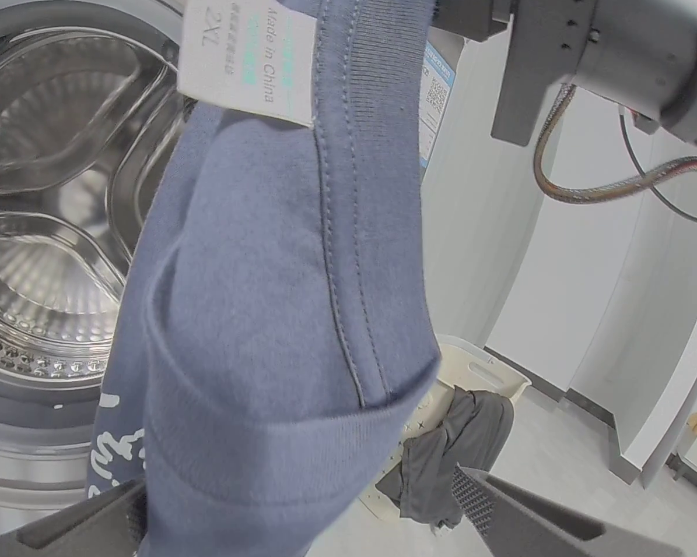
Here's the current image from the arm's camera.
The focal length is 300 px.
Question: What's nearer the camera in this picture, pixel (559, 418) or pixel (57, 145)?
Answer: pixel (57, 145)

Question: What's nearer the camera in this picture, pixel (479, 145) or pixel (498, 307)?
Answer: pixel (479, 145)

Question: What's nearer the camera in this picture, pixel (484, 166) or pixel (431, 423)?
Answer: pixel (431, 423)

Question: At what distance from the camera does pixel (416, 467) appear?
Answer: 44 cm

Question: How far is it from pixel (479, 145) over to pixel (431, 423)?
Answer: 134 cm

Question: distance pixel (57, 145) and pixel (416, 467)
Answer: 73 cm

